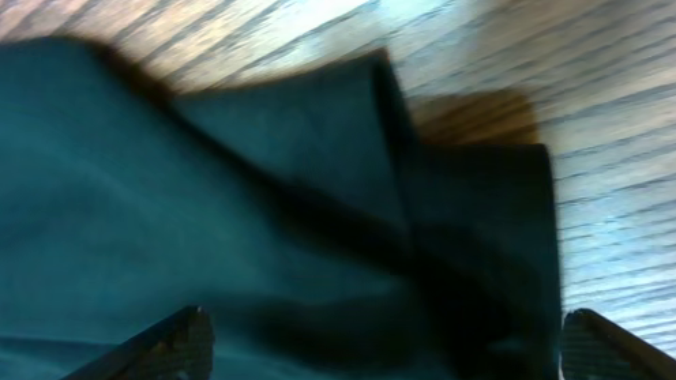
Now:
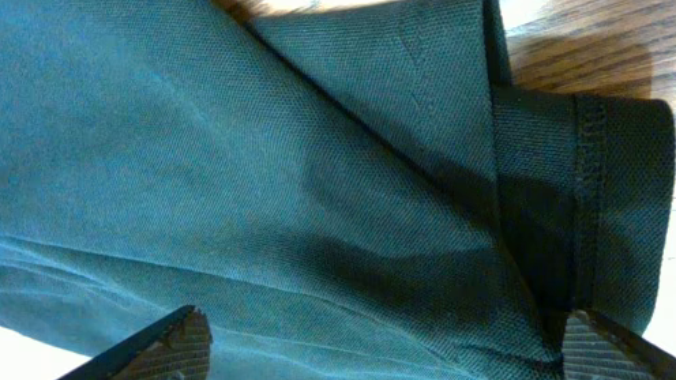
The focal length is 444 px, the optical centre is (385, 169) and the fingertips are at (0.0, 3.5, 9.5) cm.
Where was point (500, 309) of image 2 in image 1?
[419, 350]
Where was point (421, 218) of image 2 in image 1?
[344, 269]
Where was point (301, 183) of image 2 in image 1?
[232, 249]
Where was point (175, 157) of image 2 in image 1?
[107, 235]
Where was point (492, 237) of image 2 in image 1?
[410, 280]
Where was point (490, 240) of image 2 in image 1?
[409, 283]
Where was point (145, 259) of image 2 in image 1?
[81, 338]
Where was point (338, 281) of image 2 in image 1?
[272, 338]
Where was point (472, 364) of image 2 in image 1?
out of view
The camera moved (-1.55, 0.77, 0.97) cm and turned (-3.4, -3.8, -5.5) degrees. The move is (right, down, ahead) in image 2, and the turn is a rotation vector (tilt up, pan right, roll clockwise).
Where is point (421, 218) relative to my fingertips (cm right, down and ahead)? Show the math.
Same point in image 1: (344, 269)
Lens distortion: small
With the camera's turn undone = (344, 269) rotated by (3.4, 3.8, 5.5) degrees = (366, 238)
Parallax in x = 366 - 421 = -55 px
Pixels from centre = 366 - 385 = -19 px
Depth = (focal length * move right - pixels from centre * move ahead) / parallax = (444 * (-1.55) - (-19) * 0.97) / (-55) = (-688.2 - (-18.43)) / (-55) = -669.77 / (-55) = 12.2 cm
Right of the camera = (x - centre x) * depth / focal length = (421 - 385) * 12.2 / 444 = 1.0 cm
Down from the camera = (y - centre y) * depth / focal length = (218 - 169) * 12.2 / 444 = 1.3 cm
Offset = (right, down, depth) - fingertips = (1.0, 1.3, 12.2) - (0.0, 3.5, 9.5) = (1.0, -2.2, 2.7) cm
Between the fingers? no
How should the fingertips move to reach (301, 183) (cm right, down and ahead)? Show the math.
Same point in image 1: (232, 249)
Lens distortion: small
With the camera's turn undone = (232, 249) rotated by (3.4, 3.8, 5.5) degrees = (260, 208)
Parallax in x = 260 - 301 = -41 px
Pixels from centre = 260 - 385 = -125 px
Depth = (focal length * move right - pixels from centre * move ahead) / parallax = (444 * (-1.55) - (-125) * 0.97) / (-41) = (-688.2 - (-121.25)) / (-41) = -566.95 / (-41) = 13.8 cm
Right of the camera = (x - centre x) * depth / focal length = (301 - 385) * 13.8 / 444 = -2.6 cm
Down from the camera = (y - centre y) * depth / focal length = (183 - 169) * 13.8 / 444 = 0.4 cm
Offset = (right, down, depth) - fingertips = (-2.6, 0.4, 13.8) - (0.0, 3.5, 9.5) = (-2.6, -3.1, 4.3) cm
Between the fingers? no
